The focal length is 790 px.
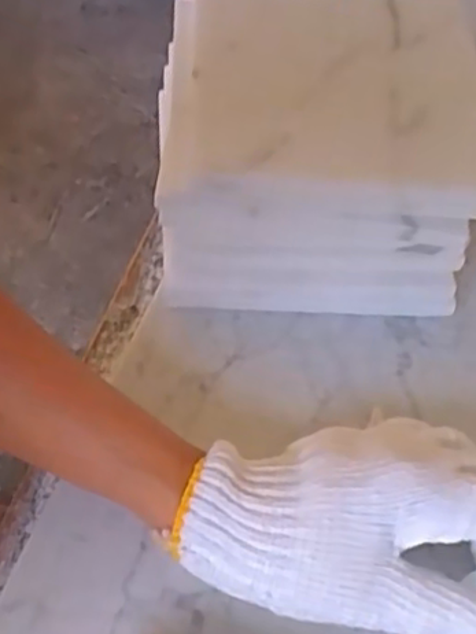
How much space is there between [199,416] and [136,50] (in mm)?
1585

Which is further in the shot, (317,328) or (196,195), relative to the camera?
(317,328)

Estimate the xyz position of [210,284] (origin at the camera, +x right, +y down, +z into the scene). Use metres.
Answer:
(-0.014, -0.016, 0.409)

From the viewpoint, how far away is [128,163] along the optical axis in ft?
5.217

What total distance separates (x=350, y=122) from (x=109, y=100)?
4.775 ft

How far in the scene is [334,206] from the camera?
379 millimetres

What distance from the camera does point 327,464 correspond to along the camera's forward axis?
0.305m

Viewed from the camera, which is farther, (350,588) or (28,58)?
(28,58)

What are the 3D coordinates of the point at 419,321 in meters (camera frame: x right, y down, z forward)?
(0.096, 0.003, 0.429)

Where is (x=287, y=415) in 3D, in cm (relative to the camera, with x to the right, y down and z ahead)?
(2.4, 4.8, 38.5)

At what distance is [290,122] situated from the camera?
0.387 m

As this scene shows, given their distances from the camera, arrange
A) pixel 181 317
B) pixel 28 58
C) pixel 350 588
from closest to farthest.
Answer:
pixel 350 588
pixel 181 317
pixel 28 58

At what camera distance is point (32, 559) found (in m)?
0.335

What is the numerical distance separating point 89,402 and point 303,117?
178mm

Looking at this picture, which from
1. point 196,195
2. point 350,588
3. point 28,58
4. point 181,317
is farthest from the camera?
point 28,58

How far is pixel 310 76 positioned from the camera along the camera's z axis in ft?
1.352

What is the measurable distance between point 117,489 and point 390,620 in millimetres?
116

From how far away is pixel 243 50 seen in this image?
16.69 inches

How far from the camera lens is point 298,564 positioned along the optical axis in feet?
0.946

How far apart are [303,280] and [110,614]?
0.192 meters

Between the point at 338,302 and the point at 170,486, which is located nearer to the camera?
the point at 170,486

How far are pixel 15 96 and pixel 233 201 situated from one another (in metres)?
1.510

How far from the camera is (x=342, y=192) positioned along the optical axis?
376 mm
